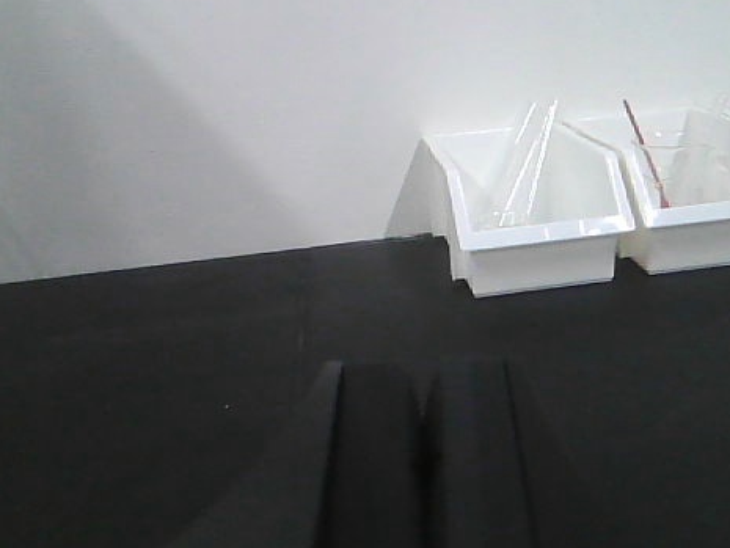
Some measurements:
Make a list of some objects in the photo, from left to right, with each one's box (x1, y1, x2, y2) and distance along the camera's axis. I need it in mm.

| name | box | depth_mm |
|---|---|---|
| white plastic bin | [424, 126, 634, 297] | 747 |
| clear glass tube | [480, 100, 557, 229] | 854 |

